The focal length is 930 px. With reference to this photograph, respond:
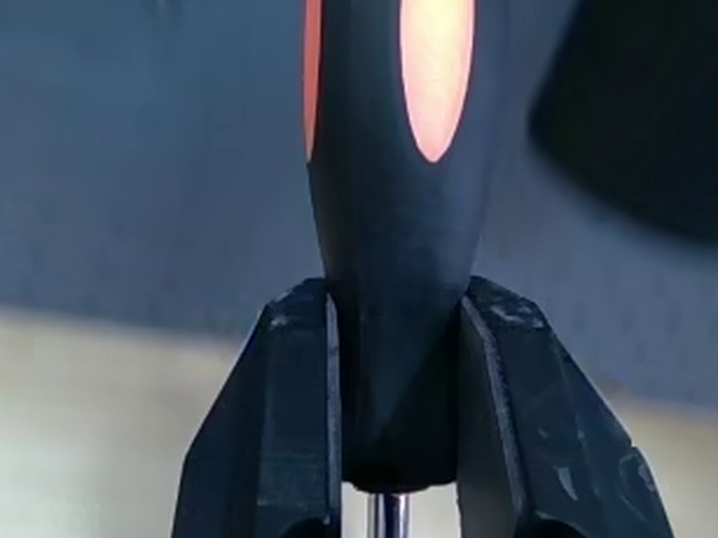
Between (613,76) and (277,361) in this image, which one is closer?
(277,361)

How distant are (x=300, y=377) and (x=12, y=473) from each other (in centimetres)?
25.0

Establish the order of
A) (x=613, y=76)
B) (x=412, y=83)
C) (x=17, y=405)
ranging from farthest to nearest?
(x=17, y=405)
(x=613, y=76)
(x=412, y=83)

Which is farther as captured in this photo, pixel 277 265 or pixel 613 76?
pixel 277 265

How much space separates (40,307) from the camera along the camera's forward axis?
35.0 centimetres

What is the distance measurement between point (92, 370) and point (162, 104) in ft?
0.398

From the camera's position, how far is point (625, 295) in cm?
38.7

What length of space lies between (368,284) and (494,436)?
0.091ft

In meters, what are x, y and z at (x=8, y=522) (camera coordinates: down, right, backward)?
(0.084, -0.117, -0.301)

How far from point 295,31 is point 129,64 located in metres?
0.050

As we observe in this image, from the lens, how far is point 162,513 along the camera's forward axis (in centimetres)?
32.5

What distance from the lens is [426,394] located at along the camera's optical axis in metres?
0.115

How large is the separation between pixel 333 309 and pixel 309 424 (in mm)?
24

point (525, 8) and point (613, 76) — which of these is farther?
point (525, 8)

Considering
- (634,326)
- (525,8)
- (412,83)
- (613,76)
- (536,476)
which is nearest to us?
(536,476)

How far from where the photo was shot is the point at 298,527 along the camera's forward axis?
8.0cm

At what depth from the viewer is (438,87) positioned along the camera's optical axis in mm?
108

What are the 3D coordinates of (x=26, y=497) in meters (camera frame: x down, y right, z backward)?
(0.078, -0.114, -0.309)

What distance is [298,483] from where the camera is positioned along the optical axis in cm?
8.4

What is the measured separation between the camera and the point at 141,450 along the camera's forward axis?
1.108 ft

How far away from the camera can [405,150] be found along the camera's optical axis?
10.9 centimetres

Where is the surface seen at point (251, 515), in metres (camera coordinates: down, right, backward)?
(0.022, -0.010, -0.081)
